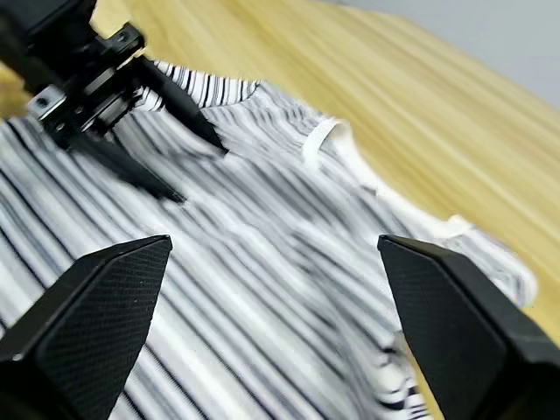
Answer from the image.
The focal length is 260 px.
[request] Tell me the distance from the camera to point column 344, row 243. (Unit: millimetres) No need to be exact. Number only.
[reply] 208
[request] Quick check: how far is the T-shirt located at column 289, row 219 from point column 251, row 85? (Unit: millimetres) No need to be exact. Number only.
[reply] 202
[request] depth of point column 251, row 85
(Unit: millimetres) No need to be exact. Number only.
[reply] 324
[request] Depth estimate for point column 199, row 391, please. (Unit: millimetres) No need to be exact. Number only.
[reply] 136
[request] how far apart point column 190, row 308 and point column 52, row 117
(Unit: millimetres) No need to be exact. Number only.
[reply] 152
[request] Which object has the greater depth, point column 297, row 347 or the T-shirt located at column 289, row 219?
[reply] T-shirt located at column 289, row 219
